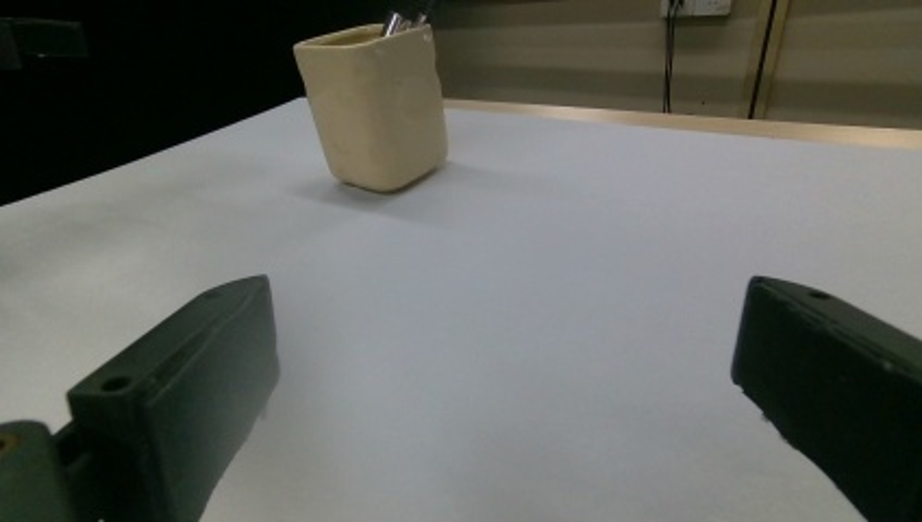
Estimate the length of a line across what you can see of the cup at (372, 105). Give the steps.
Physical size ≈ 9.6 cm
Edges: (317, 123), (439, 85)
Size in the image = √((439 - 317)² + (123 - 85)²) = 128 px
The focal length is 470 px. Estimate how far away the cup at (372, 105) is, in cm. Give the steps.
Distance from the camera = focal length · physical size / size in the image = 470 · 9.6 / 128 = 35.2 cm
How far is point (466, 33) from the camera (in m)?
1.651
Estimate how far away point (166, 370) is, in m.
0.060
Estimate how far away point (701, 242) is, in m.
0.257
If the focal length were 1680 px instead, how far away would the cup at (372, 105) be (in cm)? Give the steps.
Distance from the camera = focal length · physical size / size in the image = 1680 · 9.6 / 128 = 126.0 cm
